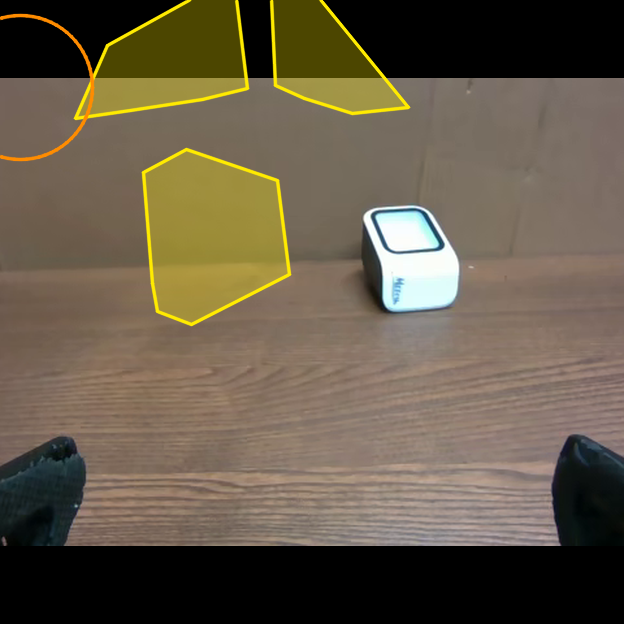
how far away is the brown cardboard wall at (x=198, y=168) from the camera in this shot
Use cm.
58.1 centimeters
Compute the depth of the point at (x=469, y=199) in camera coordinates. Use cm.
60.1 centimeters
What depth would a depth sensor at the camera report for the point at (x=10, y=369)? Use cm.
39.8 centimeters
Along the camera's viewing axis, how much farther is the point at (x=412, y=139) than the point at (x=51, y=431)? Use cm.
23.1 centimeters
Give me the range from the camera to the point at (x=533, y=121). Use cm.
55.1 centimeters
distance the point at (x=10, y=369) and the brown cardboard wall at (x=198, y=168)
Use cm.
34.5 centimeters
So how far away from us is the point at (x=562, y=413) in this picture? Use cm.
35.1 centimeters
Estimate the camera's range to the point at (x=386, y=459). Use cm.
30.7 centimeters
